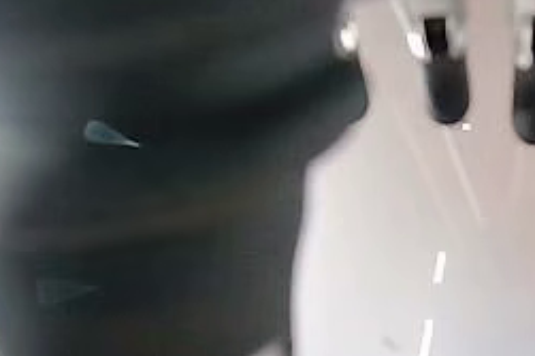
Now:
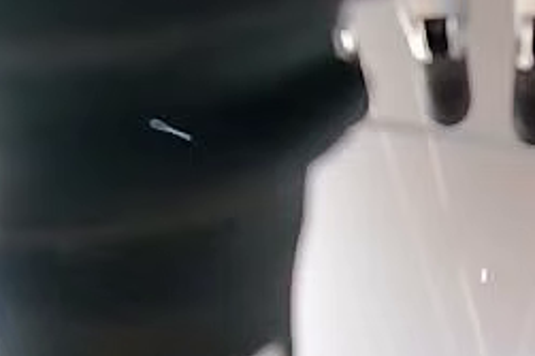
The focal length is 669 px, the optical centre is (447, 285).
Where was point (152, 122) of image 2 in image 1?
on the gripper
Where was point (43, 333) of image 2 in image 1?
on the gripper
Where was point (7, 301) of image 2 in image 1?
on the gripper
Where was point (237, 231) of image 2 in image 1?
on the gripper
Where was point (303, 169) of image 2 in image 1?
on the gripper
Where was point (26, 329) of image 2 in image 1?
on the gripper
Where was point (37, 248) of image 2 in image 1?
on the gripper
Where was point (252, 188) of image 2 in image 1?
on the gripper
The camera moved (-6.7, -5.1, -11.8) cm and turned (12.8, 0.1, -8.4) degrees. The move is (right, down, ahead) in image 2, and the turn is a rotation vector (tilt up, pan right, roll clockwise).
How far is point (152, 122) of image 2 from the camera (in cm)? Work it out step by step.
Same point in image 1: it moves with the camera, so can't triangulate
Depth by eye ≈ 5.4 cm
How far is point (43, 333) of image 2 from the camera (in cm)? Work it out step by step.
Same point in image 1: it moves with the camera, so can't triangulate
Depth by eye ≈ 5.9 cm
